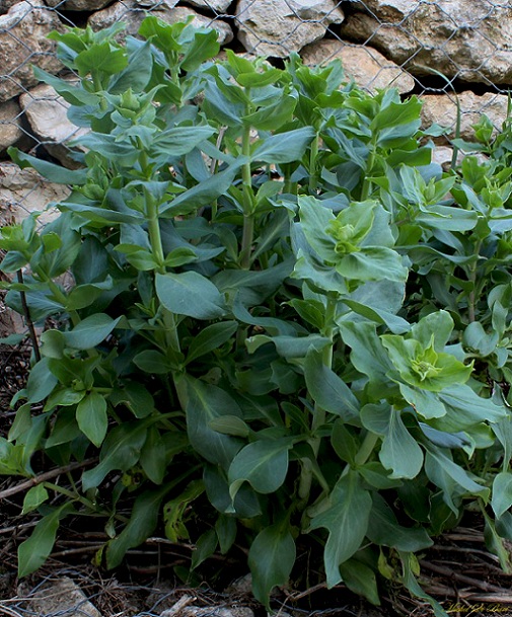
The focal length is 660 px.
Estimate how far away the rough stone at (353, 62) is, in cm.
194.1
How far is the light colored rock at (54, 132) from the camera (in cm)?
171.5
